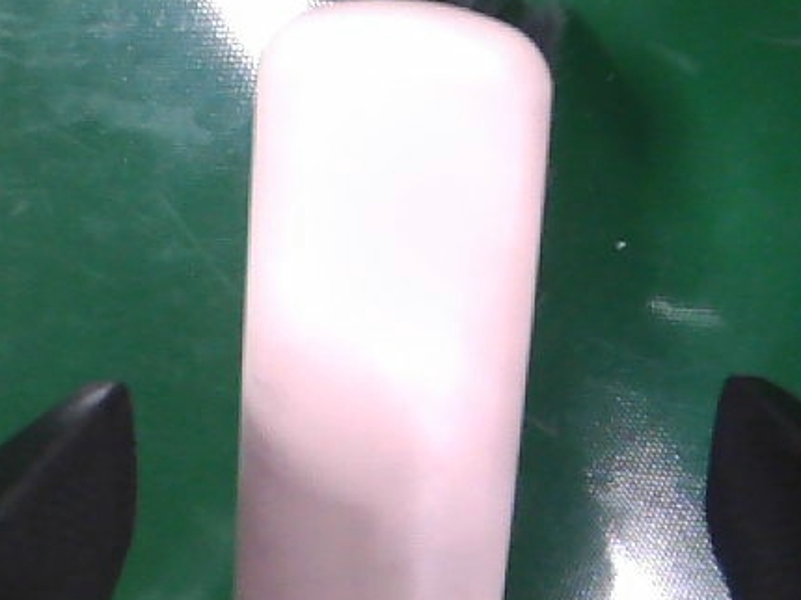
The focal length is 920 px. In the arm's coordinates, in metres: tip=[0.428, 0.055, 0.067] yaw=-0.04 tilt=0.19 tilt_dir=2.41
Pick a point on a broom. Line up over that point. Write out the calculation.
Broom: at (397, 358)
Where the gripper would land: (422, 448)
Offset right in the picture: about -0.003 m
Offset up in the picture: about 0.012 m
Picture right, in the arm's axes = (cos(yaw), sin(yaw)) = (cos(-0.04), sin(-0.04)) = (0.999, -0.040)
Picture up, in the arm's axes = (-sin(yaw), cos(yaw)) = (0.040, 0.999)
Move = offset right * picture right + offset up * picture up = -0.003 * (0.999, -0.040) + 0.012 * (0.040, 0.999) = (-0.003, 0.012) m
Target = tip + move = (0.428, 0.055) + (-0.003, 0.012) = (0.425, 0.067) m
Distance to move = sqrt((-0.003)^2 + 0.012^2) = 0.012 m
Already lined up (within 0.02 m)? 0.012 < 0.02, so yes
